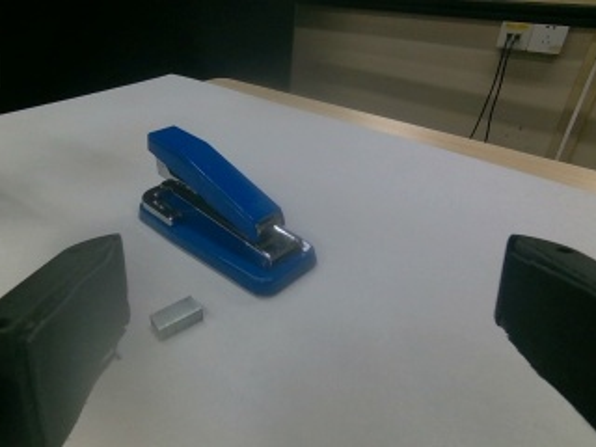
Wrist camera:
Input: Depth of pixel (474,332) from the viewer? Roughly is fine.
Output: 21 cm
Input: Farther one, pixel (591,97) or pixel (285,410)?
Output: pixel (591,97)
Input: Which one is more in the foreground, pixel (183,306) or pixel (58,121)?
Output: pixel (183,306)
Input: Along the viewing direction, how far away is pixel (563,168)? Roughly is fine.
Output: 42 cm
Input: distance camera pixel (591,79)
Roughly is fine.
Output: 121 cm
